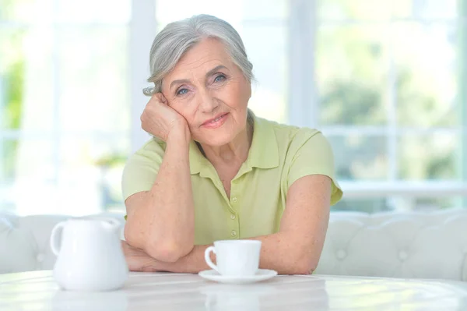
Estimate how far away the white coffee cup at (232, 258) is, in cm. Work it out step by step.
Edge pixels: (204, 256), (259, 256)
Actual size ≈ 10.3 cm
Size in the image = 259 - 204 = 55 px
Focal length ≈ 1690 px
Distance = focal length × actual size / size in the image = 1690 × 10.3 / 55 = 316.5 cm
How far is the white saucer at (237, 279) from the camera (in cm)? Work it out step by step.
Edge pixels: (200, 276), (277, 274)
Actual size ≈ 14.3 cm
Size in the image = √((277 - 200)² + (276 - 274)²) = 77 px
Distance = focal length × actual size / size in the image = 1690 × 14.3 / 77 = 313.9 cm
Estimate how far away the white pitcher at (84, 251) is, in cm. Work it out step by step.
Edge pixels: (53, 269), (128, 270)
Actual size ≈ 13.5 cm
Size in the image = √((128 - 53)² + (270 - 269)²) = 75 px
Distance = focal length × actual size / size in the image = 1690 × 13.5 / 75 = 304.2 cm
